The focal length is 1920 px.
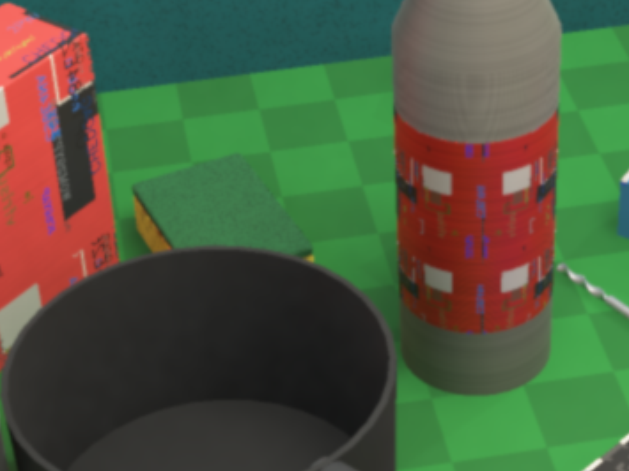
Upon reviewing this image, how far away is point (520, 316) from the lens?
91.9 cm

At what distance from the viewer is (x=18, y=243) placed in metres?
0.952

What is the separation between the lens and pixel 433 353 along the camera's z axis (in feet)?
3.070

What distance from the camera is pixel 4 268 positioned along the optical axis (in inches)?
37.38

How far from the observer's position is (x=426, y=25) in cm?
83.6

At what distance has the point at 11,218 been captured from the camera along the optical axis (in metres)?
0.941

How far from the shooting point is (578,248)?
3.389 ft

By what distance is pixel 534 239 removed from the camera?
2.942ft

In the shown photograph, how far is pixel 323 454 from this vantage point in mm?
909
